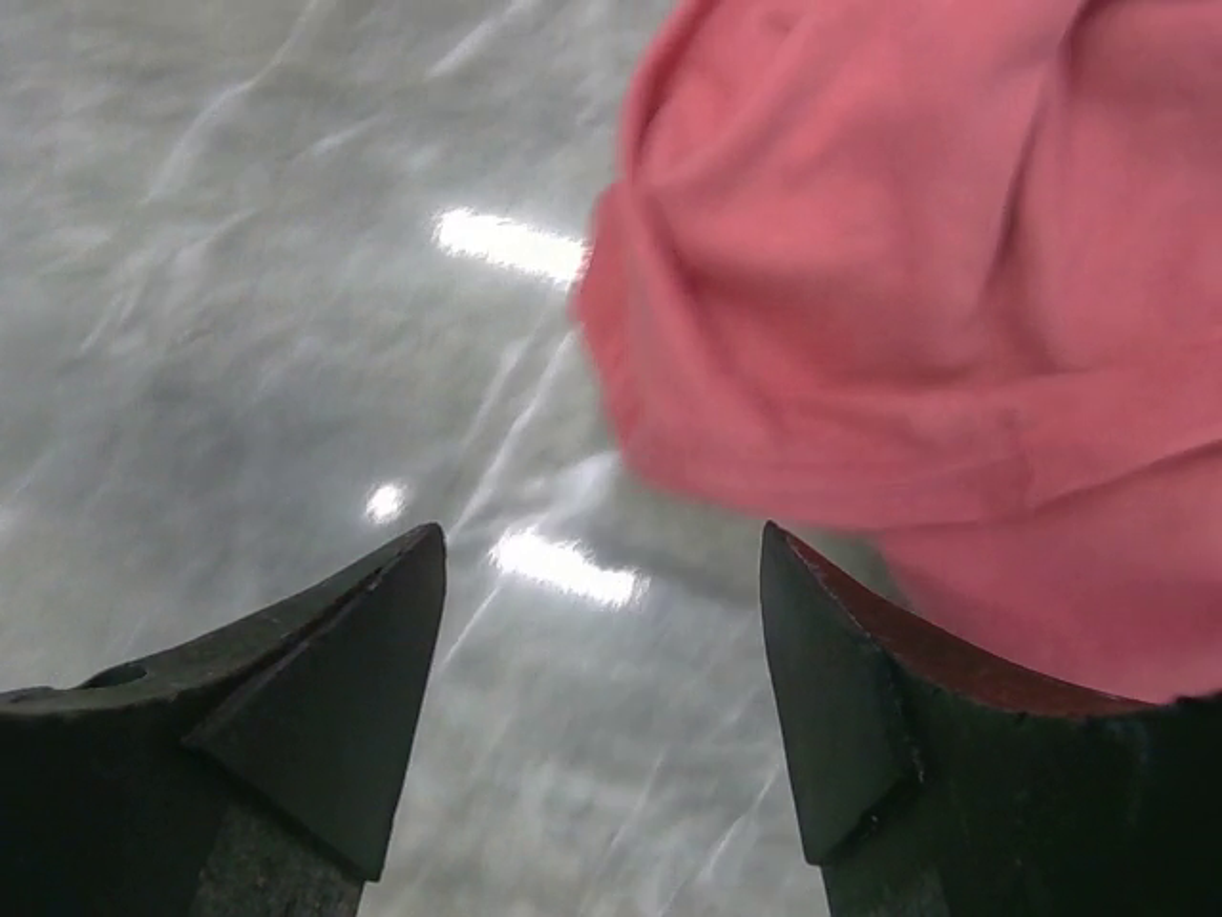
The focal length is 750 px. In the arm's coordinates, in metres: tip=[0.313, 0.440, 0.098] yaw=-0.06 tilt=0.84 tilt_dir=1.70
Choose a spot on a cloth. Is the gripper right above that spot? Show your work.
Cloth: at (898, 297)
Where the gripper would land: (664, 501)
Error right in the image ≈ 0.060 m
Error up in the image ≈ 0.053 m
Image right, in the arm's axes = (cos(yaw), sin(yaw)) = (cos(-0.06), sin(-0.06)) = (0.998, -0.060)
Image up, in the arm's axes = (-sin(yaw), cos(yaw)) = (0.060, 0.998)
Move = error right × image right + error up × image up = 0.060 × (0.998, -0.060) + 0.053 × (0.060, 0.998) = (0.063, 0.049) m
Goal = tip + move = (0.313, 0.440) + (0.063, 0.049) = (0.376, 0.489) m
Distance to move = √(0.063² + 0.049²) = 0.080 m
Lined up (within 0.02 m)? 0.080 ≥ 0.02, so no
